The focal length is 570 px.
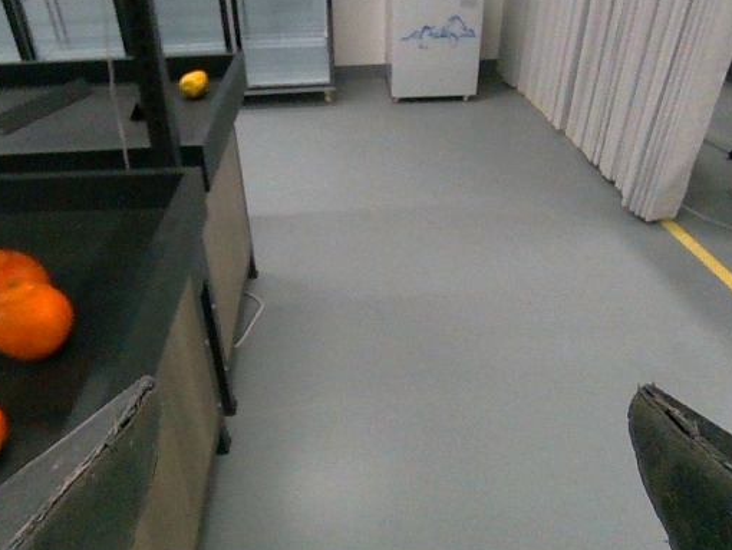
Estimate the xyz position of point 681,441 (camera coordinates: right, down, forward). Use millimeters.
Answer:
(48, 25, 87)

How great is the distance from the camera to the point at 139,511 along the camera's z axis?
92 millimetres

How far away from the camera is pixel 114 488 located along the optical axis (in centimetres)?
8.2

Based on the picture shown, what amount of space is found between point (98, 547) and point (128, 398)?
0.022m

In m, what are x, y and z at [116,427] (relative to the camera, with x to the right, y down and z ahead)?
(-0.037, 0.023, 0.083)

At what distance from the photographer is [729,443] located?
83 millimetres

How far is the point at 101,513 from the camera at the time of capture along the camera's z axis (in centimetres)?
7.9

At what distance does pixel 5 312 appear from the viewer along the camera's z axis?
2.190 feet

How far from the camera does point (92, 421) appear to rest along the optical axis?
3.25 inches

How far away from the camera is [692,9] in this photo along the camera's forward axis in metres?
2.074

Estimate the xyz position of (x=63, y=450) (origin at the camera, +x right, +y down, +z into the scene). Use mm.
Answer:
(-42, 25, 78)

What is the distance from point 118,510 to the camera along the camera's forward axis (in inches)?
3.30

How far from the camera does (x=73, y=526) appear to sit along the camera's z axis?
73 mm
